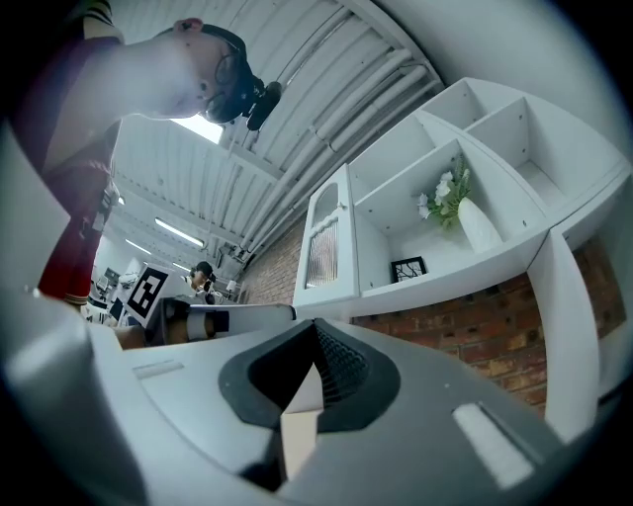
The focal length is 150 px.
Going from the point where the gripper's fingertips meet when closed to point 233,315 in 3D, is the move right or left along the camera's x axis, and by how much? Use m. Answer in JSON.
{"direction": "left", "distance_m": 0.068}

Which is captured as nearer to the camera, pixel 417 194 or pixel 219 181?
pixel 417 194

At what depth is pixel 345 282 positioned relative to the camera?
37.4 cm

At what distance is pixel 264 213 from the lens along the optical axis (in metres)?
1.900

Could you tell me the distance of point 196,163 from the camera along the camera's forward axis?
1.648 m

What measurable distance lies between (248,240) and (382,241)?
244.8 cm

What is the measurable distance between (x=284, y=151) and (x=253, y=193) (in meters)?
0.854

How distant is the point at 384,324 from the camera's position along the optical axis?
53.8 centimetres

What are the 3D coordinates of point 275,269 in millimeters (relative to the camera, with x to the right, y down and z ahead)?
(-529, 269, 1856)

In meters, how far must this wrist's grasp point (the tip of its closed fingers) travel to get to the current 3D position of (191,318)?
0.112

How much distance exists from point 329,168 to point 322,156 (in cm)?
14.5

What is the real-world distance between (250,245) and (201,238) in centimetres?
172.7

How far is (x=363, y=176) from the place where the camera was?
0.718 m

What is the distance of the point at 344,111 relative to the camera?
87.6cm

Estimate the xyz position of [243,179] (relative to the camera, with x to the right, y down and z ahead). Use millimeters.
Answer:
(-1048, -989, 1908)

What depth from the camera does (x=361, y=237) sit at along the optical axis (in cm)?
46.2

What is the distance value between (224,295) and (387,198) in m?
2.917

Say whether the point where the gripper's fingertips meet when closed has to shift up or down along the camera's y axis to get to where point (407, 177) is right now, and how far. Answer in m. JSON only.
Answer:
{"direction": "up", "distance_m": 0.270}

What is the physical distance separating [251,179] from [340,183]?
1772mm

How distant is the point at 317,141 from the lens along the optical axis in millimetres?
1110

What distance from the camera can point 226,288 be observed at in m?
2.378

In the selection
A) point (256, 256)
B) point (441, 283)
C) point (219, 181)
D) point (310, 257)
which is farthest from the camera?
point (256, 256)

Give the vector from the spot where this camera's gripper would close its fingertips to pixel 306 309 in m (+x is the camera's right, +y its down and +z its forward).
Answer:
(-0.033, 0.174, 0.420)

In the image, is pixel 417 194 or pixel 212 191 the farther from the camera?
pixel 212 191

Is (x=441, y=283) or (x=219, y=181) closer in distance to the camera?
(x=441, y=283)

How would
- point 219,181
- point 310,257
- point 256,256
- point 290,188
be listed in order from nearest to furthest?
point 310,257 < point 290,188 < point 219,181 < point 256,256

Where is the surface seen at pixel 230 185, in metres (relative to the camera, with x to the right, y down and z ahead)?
(-1.304, -0.957, 1.989)
